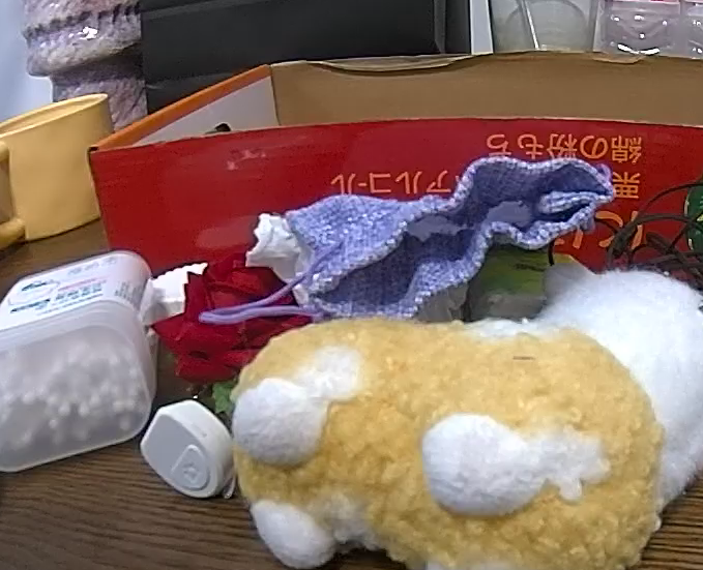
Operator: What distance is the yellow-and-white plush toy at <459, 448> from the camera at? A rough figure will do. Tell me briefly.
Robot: About 13cm from the camera.
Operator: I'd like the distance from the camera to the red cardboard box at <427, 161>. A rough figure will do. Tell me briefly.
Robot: Depth: 30cm.
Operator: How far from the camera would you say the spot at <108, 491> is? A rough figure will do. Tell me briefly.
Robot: Maybe 23cm.
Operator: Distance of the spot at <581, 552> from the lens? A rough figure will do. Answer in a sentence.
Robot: That's 13cm.
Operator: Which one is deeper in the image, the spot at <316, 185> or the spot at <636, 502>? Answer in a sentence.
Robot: The spot at <316, 185> is farther.
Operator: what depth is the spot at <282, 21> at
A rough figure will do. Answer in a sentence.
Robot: It's 58cm away.
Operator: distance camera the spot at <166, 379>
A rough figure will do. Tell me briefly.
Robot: Depth: 29cm.
